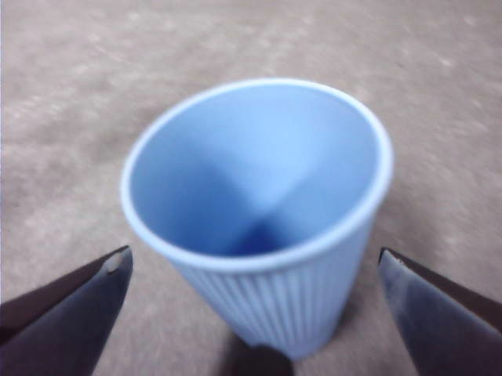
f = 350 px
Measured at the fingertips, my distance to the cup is 3.5 centimetres.
